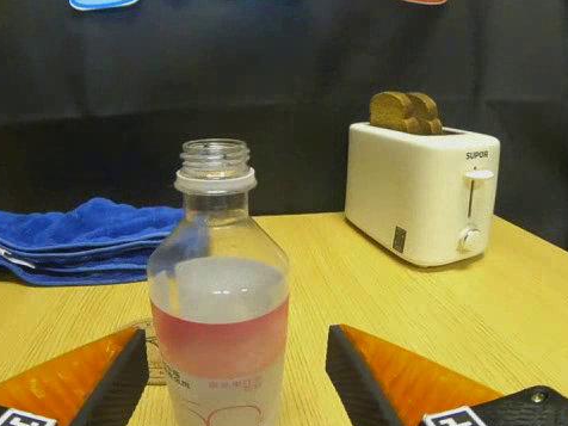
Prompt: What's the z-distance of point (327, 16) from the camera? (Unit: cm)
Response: Its depth is about 50.6 cm.

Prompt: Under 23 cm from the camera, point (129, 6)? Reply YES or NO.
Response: NO

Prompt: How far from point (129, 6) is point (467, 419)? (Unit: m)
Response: ~0.616 m

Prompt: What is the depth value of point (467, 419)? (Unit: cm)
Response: Somewhere near 7.5 cm.

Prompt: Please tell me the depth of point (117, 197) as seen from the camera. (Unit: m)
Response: It's about 0.563 m away.

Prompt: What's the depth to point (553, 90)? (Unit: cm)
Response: Around 59.1 cm.

